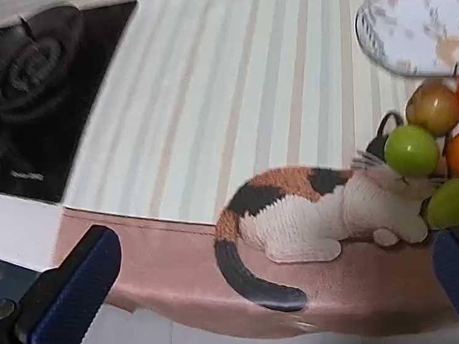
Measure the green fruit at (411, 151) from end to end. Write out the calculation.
Real size ≈ 5.5 cm
Endpoints: (405, 177), (418, 127)
Apparent size = √((418 − 405)² + (177 − 127)²) = 52 px
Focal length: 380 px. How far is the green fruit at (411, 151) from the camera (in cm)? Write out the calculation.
Distance from the camera = focal length × real size / apparent size = 380 × 5.5 / 52 = 40.2 cm
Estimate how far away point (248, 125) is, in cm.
47.8
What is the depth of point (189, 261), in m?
0.39
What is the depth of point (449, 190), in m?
0.35
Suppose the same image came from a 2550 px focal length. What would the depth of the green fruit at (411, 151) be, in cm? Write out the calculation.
Distance from the camera = focal length × real size / apparent size = 2550 × 5.5 / 52 = 269.7 cm
